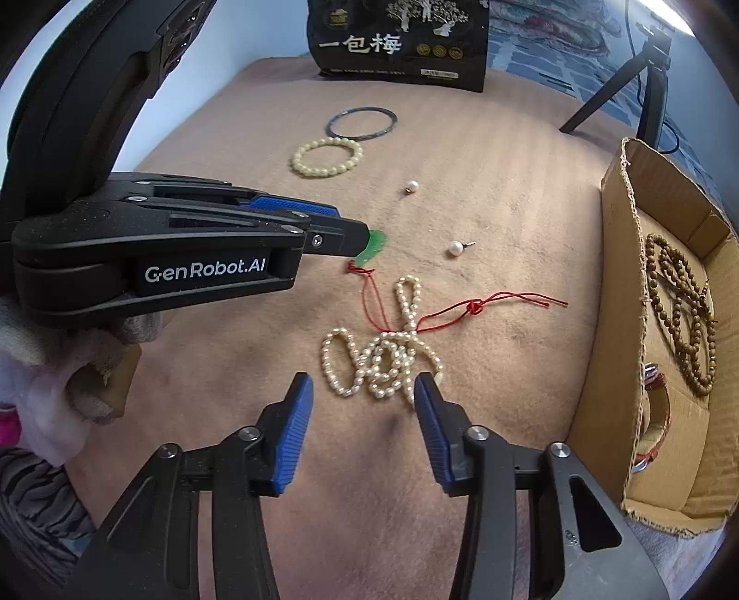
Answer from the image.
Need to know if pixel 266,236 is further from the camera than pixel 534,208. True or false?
False.

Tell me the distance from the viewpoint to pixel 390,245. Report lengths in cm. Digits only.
17.6

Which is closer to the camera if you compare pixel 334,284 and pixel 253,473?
pixel 253,473

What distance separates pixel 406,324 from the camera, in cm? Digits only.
14.9

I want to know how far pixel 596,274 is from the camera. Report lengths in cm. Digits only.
14.5

